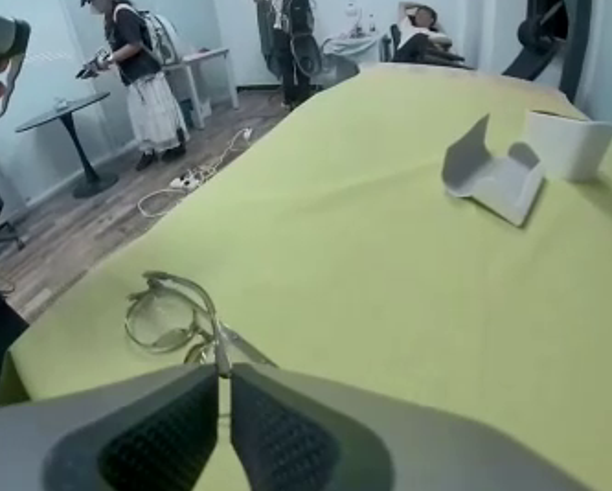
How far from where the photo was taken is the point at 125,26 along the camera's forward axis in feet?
4.09

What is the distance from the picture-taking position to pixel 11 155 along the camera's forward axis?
1277 millimetres

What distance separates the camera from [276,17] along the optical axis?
2.44 m

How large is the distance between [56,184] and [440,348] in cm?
273.9

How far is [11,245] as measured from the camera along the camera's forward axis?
4.018 feet

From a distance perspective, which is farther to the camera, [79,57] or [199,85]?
[199,85]

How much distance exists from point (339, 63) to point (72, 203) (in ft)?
10.26

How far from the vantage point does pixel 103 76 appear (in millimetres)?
1785

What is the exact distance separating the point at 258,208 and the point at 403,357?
0.655 feet

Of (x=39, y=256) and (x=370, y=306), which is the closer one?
(x=370, y=306)

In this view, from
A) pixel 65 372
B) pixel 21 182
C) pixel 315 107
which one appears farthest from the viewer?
pixel 21 182

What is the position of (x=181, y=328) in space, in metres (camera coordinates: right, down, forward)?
(-0.090, 0.064, 0.188)

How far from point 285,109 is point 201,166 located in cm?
145.8

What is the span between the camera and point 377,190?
0.32 metres

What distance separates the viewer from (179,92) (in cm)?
242.2

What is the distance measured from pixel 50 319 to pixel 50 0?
2.80 meters

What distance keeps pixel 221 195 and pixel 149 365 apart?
8.42 inches

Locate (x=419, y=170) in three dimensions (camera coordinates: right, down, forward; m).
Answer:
(0.148, -0.093, 0.351)

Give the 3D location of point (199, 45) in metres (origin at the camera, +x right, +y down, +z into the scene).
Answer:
(-1.166, -2.460, 2.687)

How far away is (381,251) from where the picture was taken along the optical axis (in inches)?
9.84

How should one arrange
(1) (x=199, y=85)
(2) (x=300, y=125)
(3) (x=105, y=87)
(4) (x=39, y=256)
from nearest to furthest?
(2) (x=300, y=125), (4) (x=39, y=256), (3) (x=105, y=87), (1) (x=199, y=85)

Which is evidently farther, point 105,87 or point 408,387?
point 105,87

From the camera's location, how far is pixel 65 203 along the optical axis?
159.6 cm
